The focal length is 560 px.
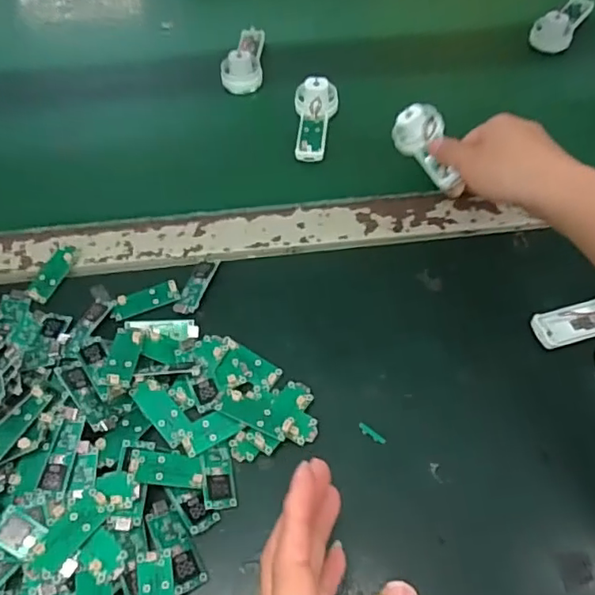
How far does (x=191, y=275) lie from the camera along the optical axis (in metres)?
0.421

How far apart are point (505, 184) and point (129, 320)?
275 millimetres

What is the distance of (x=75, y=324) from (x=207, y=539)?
177mm

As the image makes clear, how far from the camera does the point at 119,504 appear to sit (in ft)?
1.042

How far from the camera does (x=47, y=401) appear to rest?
347 mm

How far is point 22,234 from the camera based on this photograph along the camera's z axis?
45.3 cm

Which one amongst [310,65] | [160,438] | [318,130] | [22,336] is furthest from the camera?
[310,65]

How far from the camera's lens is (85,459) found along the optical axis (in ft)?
1.087

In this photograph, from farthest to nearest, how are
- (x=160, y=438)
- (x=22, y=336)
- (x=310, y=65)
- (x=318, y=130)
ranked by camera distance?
1. (x=310, y=65)
2. (x=318, y=130)
3. (x=22, y=336)
4. (x=160, y=438)

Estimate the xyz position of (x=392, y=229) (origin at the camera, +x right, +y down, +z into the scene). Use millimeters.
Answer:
(75, -53, 441)

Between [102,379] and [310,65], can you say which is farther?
[310,65]

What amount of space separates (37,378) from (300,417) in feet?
0.564

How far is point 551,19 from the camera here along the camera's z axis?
55.9 cm

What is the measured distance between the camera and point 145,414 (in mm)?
361

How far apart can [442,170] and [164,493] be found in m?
0.298

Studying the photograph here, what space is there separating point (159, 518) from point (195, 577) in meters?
0.039

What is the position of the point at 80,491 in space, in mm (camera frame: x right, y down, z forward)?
(-125, 112, 323)

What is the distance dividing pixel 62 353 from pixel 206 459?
0.395 feet

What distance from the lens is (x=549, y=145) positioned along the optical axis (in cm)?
35.4

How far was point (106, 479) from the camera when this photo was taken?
0.325 meters

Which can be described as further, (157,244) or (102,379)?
(157,244)

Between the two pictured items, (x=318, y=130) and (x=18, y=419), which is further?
(x=318, y=130)

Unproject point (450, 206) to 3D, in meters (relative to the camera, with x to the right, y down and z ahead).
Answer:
(0.124, -0.073, 0.454)
